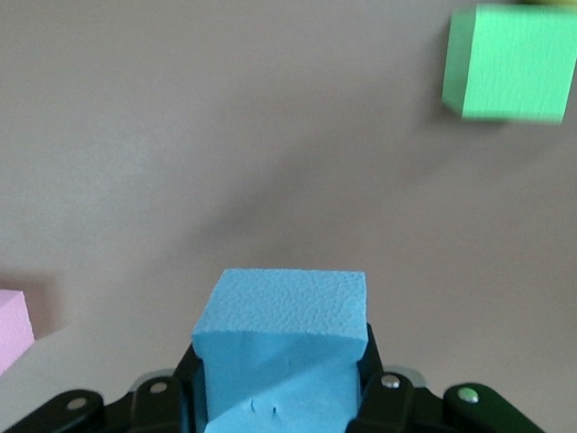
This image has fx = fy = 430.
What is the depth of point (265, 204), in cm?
35.4
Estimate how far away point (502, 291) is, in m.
0.365
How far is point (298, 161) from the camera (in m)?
0.339
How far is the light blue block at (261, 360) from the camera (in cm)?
13.3
